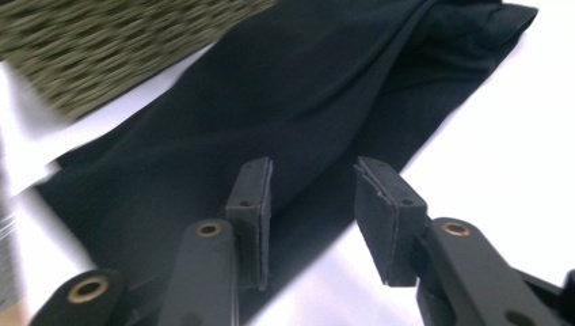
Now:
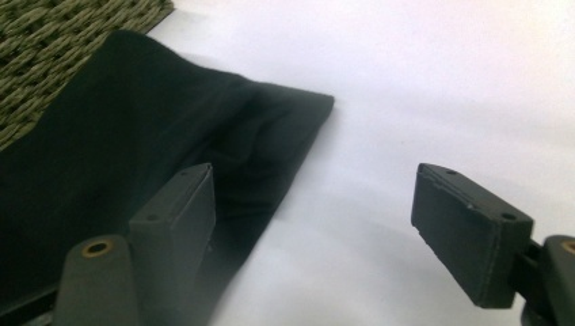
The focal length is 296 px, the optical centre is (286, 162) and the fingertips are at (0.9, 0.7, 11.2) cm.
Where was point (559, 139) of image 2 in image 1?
out of view
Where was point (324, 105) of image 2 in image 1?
[529, 14]
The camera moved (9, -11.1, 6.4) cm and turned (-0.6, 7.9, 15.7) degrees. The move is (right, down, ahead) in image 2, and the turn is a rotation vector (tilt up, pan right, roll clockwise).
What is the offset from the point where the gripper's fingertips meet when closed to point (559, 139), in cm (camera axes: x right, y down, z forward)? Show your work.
Match in image 1: out of view, so can't triangulate
Estimated depth ~ 13.7 cm
Right of the camera ~ 12.8 cm
Down from the camera ~ -1.1 cm
From the fingertips = (right, down, depth) - fingertips = (12.8, -1.1, 13.7) - (0.9, 0.7, 11.2) = (11.9, -1.8, 2.5) cm
Would the fingertips close on that exact spot? no
